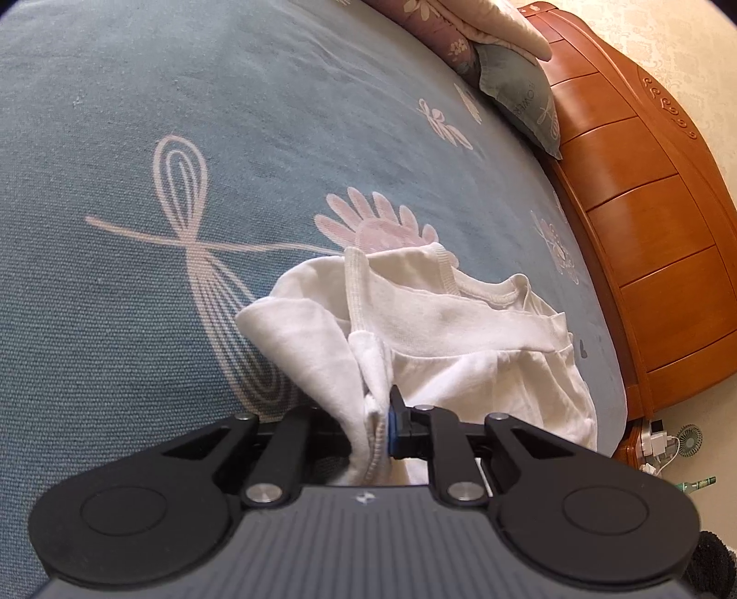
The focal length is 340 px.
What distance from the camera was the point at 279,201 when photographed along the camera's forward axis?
16.9 centimetres

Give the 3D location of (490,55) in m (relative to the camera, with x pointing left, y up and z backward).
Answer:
(-0.352, 0.713, -0.712)

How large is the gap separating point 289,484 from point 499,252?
358 millimetres

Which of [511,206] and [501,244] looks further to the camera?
[511,206]

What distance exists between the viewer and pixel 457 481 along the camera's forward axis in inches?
2.50

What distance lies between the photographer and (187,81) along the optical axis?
0.489 feet

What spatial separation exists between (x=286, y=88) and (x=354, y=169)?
8.5 cm

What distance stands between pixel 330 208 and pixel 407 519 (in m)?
0.175

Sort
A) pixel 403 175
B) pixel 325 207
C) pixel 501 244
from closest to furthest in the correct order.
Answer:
pixel 325 207 < pixel 403 175 < pixel 501 244

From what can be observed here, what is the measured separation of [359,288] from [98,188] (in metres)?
0.126

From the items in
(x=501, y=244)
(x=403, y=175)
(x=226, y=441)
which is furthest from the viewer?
(x=501, y=244)

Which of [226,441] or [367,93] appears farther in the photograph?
[367,93]

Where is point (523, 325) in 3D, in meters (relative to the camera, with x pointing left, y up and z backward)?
(-0.143, -0.013, -0.287)

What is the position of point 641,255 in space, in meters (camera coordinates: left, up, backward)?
(-0.807, 0.160, -0.749)

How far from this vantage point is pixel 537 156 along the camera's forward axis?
98.4 cm

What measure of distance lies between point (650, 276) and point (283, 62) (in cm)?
102.6

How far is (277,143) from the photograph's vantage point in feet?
0.610

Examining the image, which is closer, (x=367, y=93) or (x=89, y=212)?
(x=89, y=212)

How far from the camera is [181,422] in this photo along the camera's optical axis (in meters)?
0.102

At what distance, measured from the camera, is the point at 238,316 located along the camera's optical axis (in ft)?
0.359

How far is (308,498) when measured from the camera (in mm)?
58

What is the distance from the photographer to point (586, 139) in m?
0.875

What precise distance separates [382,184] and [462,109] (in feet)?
1.409
